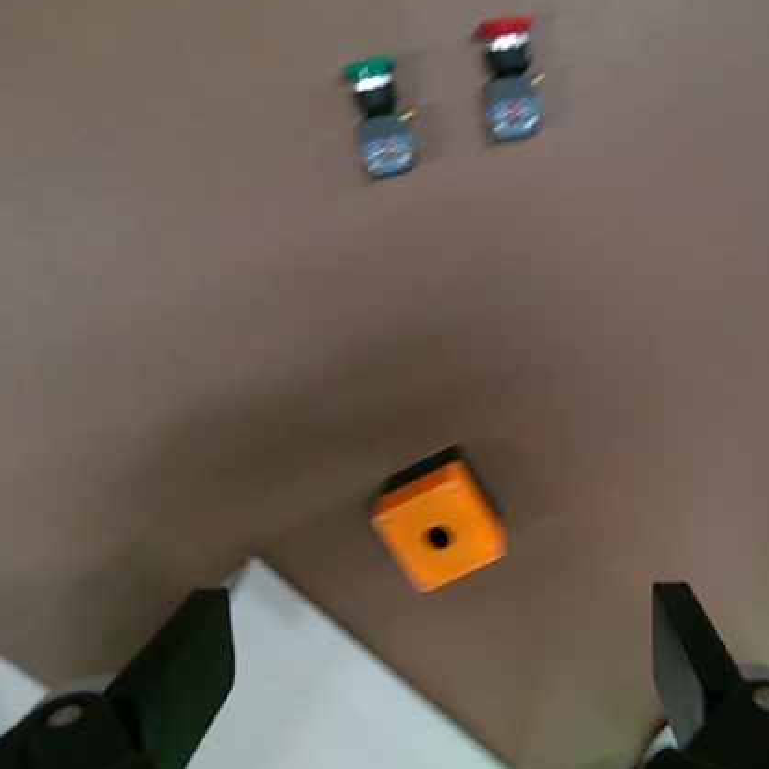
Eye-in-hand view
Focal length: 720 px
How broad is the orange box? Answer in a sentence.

That'd be about 85 millimeters.

